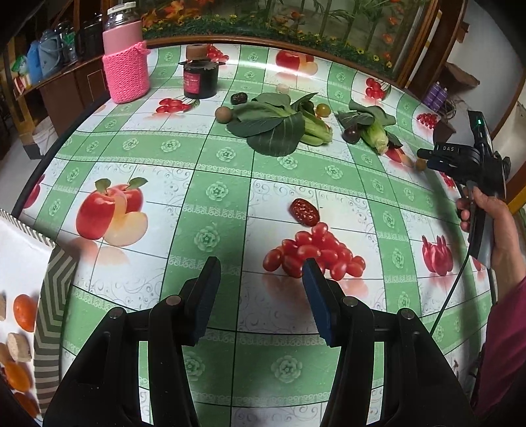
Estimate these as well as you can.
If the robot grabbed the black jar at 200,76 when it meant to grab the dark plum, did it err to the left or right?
left
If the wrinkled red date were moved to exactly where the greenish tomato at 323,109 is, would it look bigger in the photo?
no
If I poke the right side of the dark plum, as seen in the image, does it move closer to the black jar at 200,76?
yes
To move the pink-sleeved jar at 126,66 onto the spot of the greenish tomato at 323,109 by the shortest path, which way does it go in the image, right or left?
right
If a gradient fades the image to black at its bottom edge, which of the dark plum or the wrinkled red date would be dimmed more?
the wrinkled red date
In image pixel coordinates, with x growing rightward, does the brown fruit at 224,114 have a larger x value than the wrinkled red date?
no
